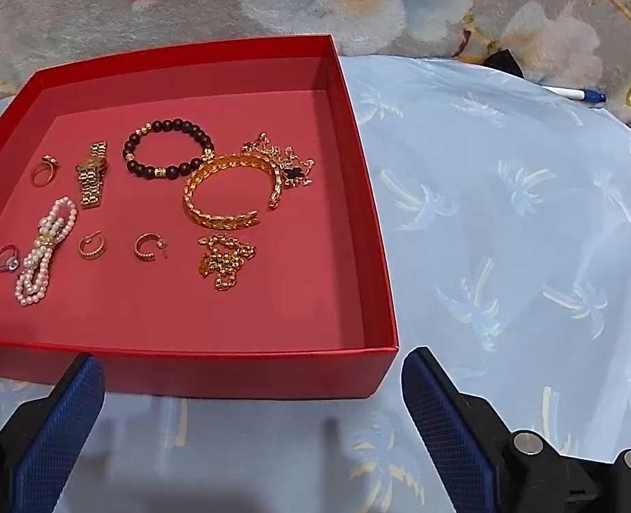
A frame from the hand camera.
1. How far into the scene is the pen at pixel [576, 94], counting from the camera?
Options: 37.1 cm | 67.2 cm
37.1 cm
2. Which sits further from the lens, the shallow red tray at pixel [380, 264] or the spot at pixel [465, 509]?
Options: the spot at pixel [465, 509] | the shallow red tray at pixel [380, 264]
the shallow red tray at pixel [380, 264]
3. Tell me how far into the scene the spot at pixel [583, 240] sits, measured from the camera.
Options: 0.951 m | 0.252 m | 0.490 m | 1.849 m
0.252 m
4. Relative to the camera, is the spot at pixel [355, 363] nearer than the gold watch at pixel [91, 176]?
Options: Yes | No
Yes
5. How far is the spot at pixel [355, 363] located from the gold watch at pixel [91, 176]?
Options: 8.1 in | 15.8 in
8.1 in
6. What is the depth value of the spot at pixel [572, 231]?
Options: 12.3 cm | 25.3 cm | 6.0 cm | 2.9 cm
25.3 cm
